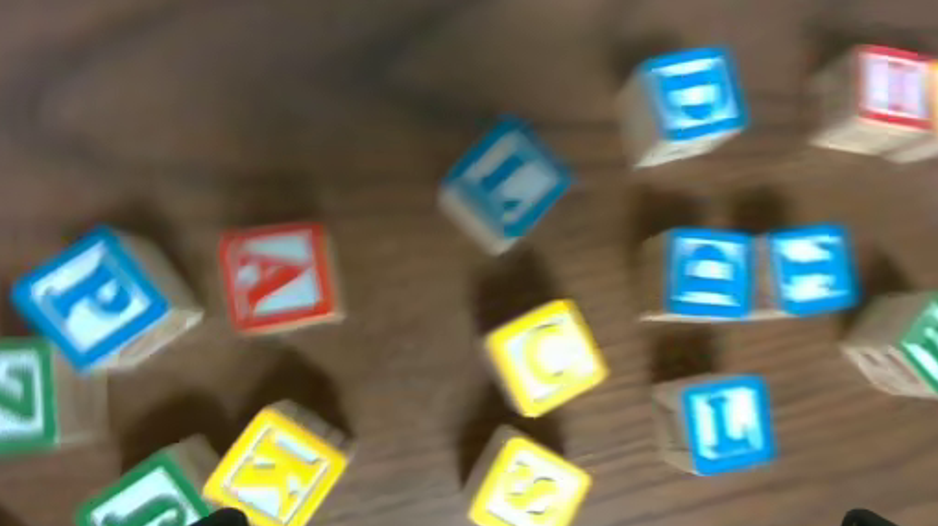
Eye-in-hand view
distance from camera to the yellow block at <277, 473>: 18 cm.
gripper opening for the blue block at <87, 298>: 3 cm.
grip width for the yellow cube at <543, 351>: 3 cm.
